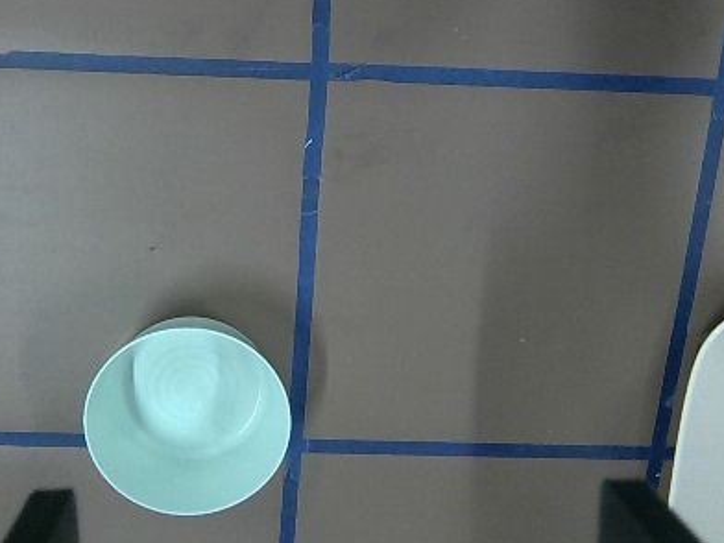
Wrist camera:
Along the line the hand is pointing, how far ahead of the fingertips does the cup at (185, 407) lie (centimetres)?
36.4 cm.

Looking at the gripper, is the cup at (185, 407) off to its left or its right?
Left.

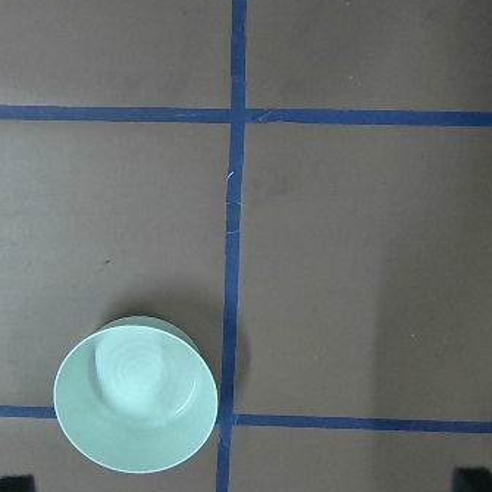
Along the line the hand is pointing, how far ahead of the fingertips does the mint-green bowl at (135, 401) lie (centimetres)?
36.7 cm.

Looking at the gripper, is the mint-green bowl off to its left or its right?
Left.

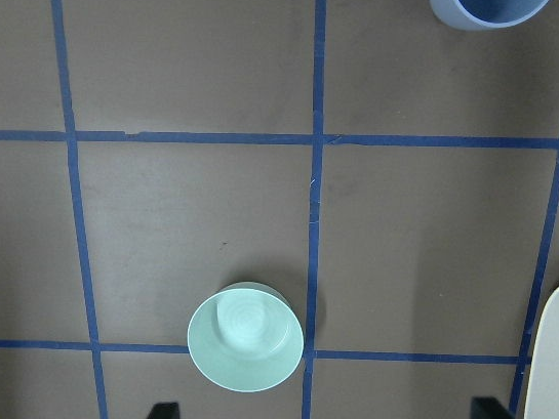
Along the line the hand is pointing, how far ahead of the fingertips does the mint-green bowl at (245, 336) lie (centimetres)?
36.2 cm.

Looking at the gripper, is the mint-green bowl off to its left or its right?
Left.

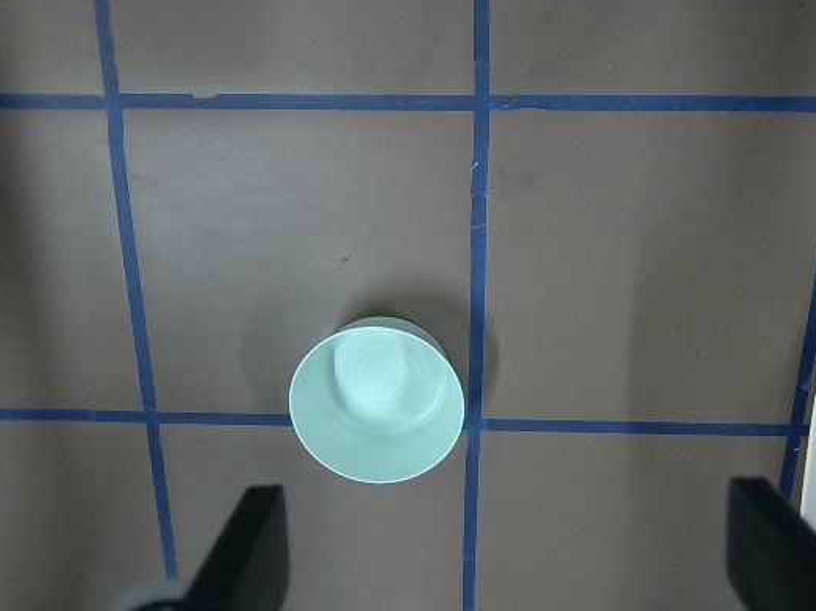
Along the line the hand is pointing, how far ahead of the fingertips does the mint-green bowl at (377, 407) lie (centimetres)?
36.7 cm.

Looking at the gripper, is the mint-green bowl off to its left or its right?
Left.

